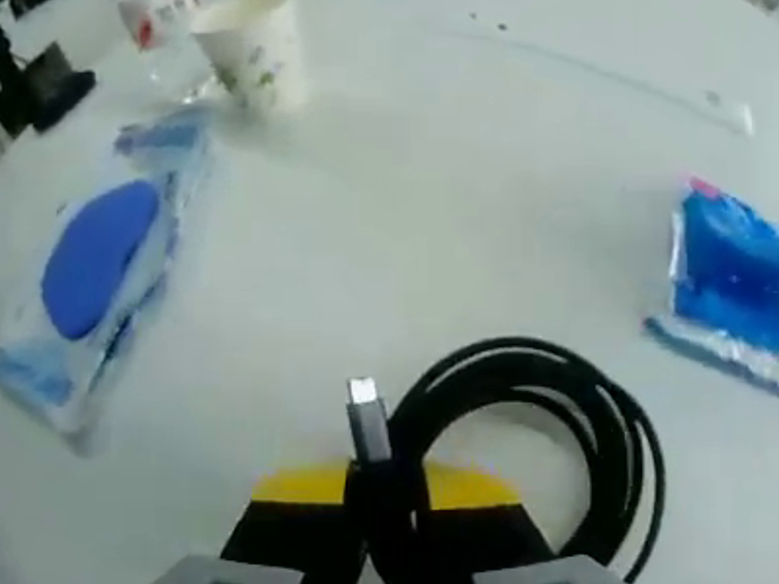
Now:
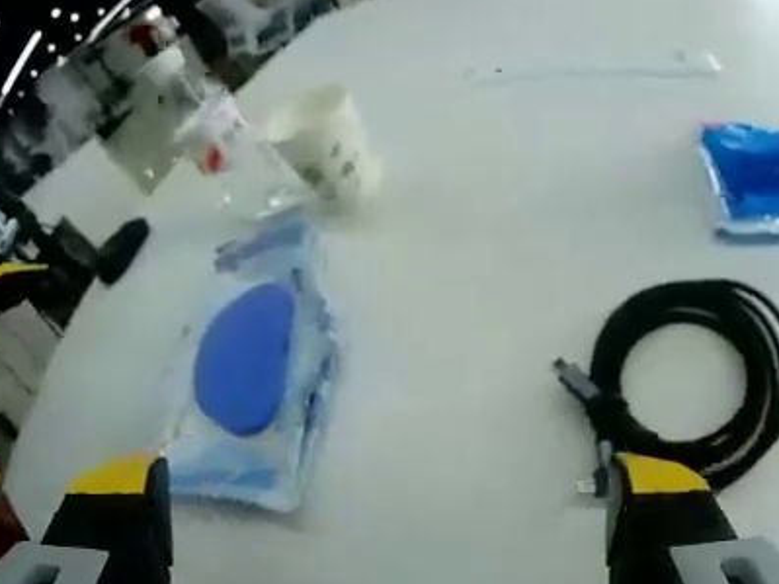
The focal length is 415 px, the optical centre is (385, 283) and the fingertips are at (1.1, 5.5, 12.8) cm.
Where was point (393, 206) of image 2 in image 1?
[311, 132]
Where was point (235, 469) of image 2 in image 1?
[43, 371]
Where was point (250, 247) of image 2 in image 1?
[147, 136]
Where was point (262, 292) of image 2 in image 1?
[134, 189]
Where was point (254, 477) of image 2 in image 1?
[53, 386]
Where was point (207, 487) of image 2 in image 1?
[15, 381]
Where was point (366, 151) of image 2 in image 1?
[296, 66]
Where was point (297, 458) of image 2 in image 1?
[90, 382]
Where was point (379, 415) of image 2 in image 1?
[187, 364]
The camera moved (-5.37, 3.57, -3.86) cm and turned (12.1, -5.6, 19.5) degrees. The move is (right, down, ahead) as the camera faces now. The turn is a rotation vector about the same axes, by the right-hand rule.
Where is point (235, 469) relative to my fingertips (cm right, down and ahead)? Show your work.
In image 1: (43, 371)
Lens distortion: too large to triangulate
Depth ≈ 19.9 cm
Right of the camera ≈ -8.2 cm
Down from the camera ≈ 10.2 cm
Offset = (right, down, depth) − fingertips = (-8.2, 10.2, 19.9) − (1.1, 5.5, 12.8) = (-9.3, 4.7, 7.1) cm
If I closed now, would that point be between the fingertips? no
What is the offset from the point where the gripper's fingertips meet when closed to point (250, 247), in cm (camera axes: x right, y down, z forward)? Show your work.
In image 1: (147, 136)
Lens distortion: too large to triangulate
Depth ≈ 30.8 cm
Right of the camera ≈ -10.4 cm
Down from the camera ≈ -2.8 cm
Offset = (right, down, depth) − fingertips = (-10.4, -2.8, 30.8) − (1.1, 5.5, 12.8) = (-11.5, -8.3, 18.0) cm
If I closed now, would that point be between the fingertips? no
